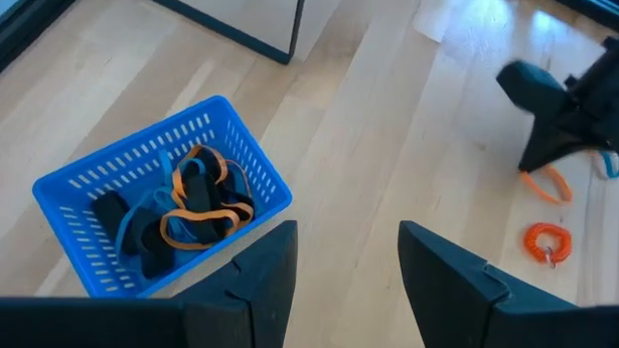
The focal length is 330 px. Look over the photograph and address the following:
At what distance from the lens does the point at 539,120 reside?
0.33 metres

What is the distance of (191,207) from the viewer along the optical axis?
267mm

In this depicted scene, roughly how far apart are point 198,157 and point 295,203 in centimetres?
10.0

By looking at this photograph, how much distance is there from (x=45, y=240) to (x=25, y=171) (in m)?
0.07

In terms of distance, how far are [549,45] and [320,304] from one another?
0.48 m

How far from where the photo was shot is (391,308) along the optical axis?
0.30m

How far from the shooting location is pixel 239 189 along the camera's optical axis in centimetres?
30.8

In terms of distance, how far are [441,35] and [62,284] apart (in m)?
0.49

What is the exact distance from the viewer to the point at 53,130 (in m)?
0.30

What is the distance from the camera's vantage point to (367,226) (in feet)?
1.06

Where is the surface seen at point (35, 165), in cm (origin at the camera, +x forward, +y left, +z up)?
(28.9, 24.1, 0.7)

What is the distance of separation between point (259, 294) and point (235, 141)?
24.7 centimetres

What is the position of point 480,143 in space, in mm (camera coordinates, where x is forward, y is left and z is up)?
(381, -203, 36)

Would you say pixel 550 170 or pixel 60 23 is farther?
pixel 550 170

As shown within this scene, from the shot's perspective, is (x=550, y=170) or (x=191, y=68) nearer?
(x=191, y=68)

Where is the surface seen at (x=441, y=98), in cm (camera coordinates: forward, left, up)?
(39.2, -16.0, 9.2)

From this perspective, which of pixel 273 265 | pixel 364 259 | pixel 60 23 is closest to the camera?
pixel 273 265

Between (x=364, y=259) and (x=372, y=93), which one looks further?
(x=372, y=93)

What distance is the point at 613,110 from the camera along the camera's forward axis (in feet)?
0.91

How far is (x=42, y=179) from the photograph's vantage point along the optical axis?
0.765 ft

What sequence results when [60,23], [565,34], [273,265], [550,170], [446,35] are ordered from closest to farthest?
[273,265] < [60,23] < [550,170] < [446,35] < [565,34]

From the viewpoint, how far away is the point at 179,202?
271 millimetres

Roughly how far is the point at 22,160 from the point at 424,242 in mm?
350
